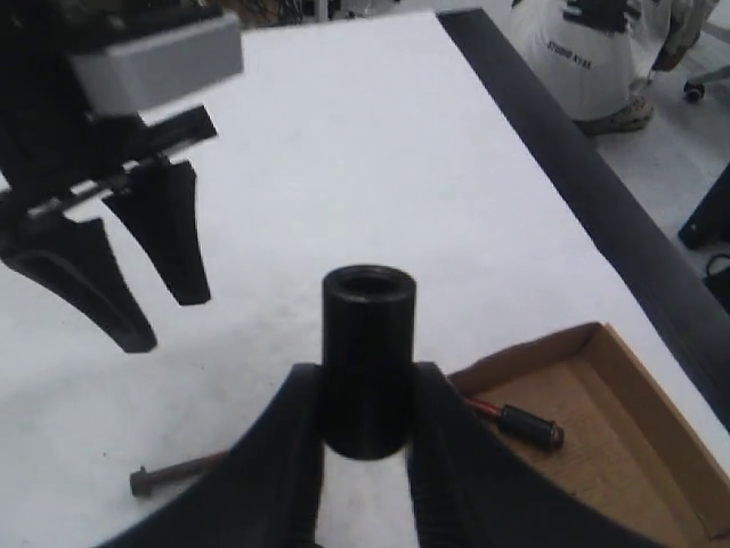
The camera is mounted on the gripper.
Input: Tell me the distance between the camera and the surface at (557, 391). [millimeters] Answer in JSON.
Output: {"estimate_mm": 434}
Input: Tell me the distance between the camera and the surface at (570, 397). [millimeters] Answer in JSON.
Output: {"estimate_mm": 431}
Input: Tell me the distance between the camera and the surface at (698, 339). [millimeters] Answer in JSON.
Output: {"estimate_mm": 470}
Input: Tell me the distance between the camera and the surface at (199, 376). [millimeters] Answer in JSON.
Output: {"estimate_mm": 428}
